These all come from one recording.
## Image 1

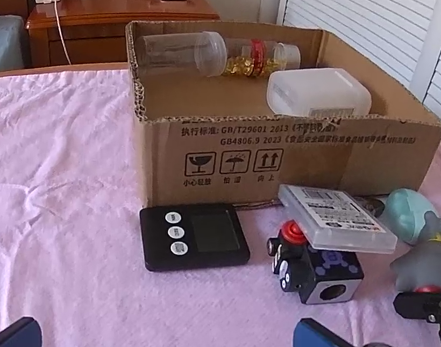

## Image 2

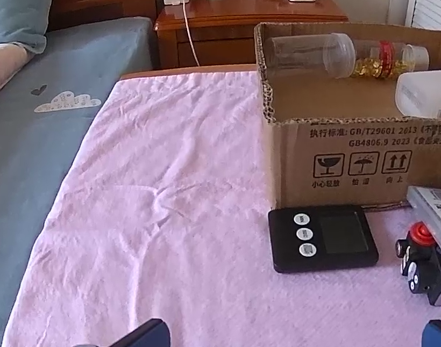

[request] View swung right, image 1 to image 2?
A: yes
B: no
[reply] B
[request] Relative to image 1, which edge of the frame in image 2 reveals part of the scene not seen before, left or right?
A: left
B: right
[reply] A
